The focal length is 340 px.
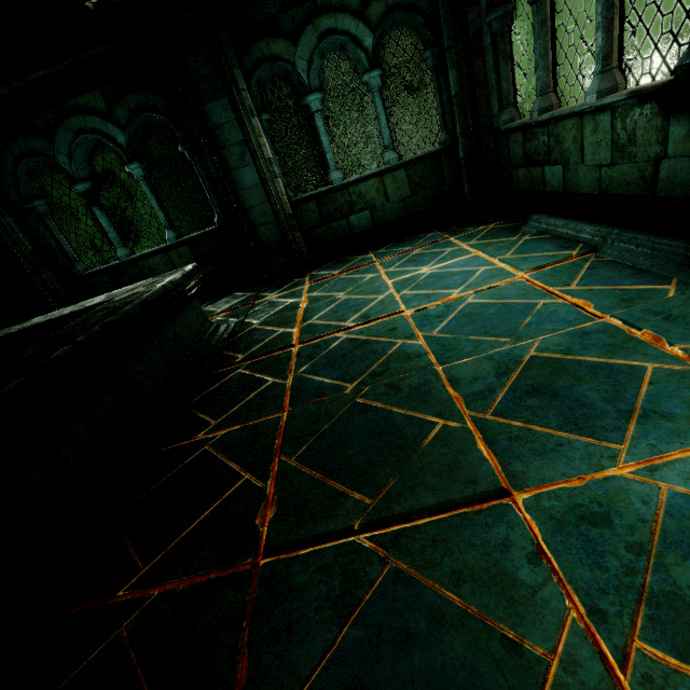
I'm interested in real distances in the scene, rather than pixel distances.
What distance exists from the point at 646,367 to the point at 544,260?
1810mm

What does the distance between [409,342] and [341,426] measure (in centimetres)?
105

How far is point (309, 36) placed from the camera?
4836 millimetres

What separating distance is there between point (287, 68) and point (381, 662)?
255 inches

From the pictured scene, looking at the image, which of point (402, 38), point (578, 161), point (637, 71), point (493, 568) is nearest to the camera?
point (493, 568)

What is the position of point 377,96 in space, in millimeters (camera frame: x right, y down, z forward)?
(497, -3759, 5219)

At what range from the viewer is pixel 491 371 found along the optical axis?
7.20 feet

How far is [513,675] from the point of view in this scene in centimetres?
99

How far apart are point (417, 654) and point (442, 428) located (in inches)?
38.3

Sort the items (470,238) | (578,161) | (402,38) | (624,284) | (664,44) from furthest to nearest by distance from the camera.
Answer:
(402,38)
(664,44)
(470,238)
(578,161)
(624,284)

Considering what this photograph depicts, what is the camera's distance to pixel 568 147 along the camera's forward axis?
12.3 ft

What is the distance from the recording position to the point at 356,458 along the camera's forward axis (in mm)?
1858

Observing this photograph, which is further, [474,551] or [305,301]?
[305,301]

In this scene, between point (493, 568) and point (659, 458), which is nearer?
point (493, 568)

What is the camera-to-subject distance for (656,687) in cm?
89

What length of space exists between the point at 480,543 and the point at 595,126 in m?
3.97

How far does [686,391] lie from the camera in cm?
162

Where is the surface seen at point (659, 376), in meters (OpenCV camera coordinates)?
(1.59, 0.16, 1.75)

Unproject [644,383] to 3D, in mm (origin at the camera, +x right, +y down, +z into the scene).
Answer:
(1509, 193, 1740)

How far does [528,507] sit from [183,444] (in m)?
2.27

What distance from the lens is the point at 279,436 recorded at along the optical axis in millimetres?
2295

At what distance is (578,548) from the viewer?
121 cm

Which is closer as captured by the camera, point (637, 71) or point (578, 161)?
point (637, 71)
